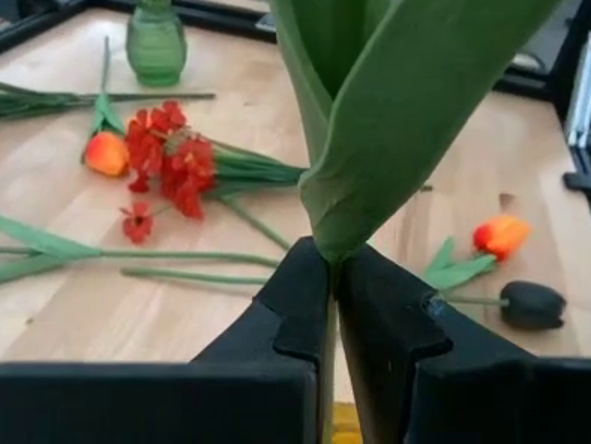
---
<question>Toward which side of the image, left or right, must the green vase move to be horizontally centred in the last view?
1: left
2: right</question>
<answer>2</answer>
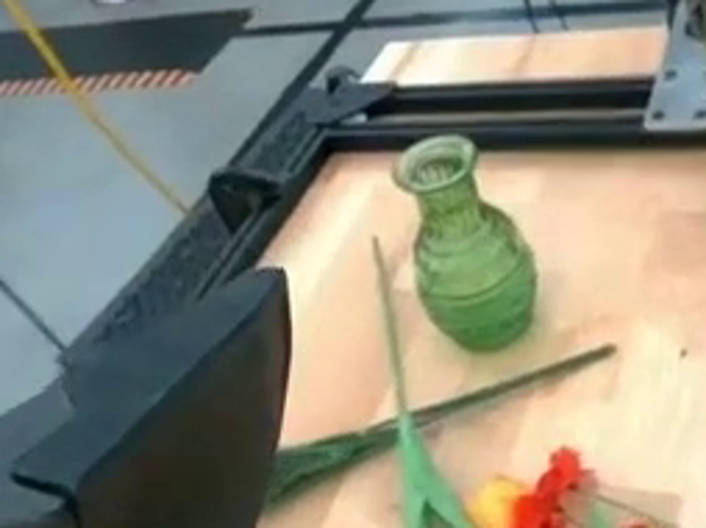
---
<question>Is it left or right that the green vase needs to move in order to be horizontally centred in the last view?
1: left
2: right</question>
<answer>1</answer>
